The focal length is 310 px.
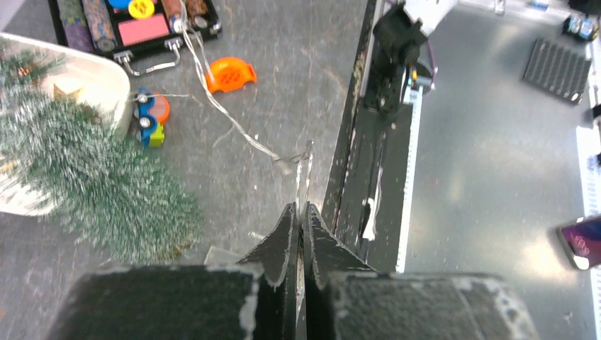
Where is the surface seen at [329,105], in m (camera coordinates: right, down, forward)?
(0.047, -0.131, 0.615)

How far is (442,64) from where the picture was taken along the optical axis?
0.669 metres

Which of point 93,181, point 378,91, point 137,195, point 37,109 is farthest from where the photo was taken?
point 378,91

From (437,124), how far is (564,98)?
1.009 feet

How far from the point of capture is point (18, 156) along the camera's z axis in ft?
0.715

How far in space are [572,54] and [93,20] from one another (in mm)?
1032

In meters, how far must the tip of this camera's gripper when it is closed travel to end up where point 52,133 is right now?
0.212

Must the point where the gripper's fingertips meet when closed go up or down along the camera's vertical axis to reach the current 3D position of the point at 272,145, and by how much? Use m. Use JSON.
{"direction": "up", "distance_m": 0.067}

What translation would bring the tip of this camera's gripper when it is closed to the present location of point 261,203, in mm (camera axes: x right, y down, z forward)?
(-75, 38, 390)

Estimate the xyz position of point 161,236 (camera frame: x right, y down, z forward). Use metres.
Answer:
(-0.180, 0.082, 0.381)

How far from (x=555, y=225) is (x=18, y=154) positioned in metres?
0.770

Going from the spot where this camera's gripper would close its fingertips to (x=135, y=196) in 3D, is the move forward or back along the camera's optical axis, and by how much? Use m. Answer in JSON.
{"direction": "forward", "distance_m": 0.156}

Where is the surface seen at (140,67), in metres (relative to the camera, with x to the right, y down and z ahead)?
(-0.327, -0.206, 0.604)

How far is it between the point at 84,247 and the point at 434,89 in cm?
71.3

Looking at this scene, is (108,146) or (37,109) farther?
(108,146)

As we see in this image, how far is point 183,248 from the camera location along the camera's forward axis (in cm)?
48.0

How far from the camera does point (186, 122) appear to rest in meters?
0.577

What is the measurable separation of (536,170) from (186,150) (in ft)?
2.222

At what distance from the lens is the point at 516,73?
679 mm

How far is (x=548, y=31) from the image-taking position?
72.9 cm

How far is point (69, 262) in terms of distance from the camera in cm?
48.3

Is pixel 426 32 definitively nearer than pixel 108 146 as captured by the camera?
No

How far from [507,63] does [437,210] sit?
401 millimetres

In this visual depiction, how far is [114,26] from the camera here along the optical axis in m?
0.607

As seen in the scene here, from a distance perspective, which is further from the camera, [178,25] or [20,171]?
[178,25]

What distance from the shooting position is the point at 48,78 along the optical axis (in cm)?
57.7

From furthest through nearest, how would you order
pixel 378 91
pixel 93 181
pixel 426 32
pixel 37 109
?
pixel 378 91 > pixel 426 32 > pixel 93 181 > pixel 37 109
